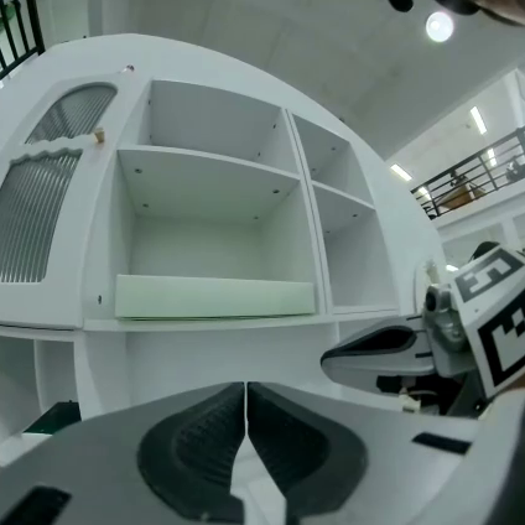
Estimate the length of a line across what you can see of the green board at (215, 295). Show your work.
Actual size ≈ 5.8 cm
Edges: (215, 277), (215, 318)
Size in pixels = 318 - 277 = 41 px
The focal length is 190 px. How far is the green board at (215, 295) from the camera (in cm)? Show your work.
Distance from the camera = focal length · actual size / size in pixels = 190 · 5.8 / 41 = 26.9 cm
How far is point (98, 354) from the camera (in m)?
0.24
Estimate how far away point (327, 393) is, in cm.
59.0
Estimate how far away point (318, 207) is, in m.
0.49
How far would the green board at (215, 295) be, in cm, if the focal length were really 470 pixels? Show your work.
Distance from the camera = focal length · actual size / size in pixels = 470 · 5.8 / 41 = 66.5 cm
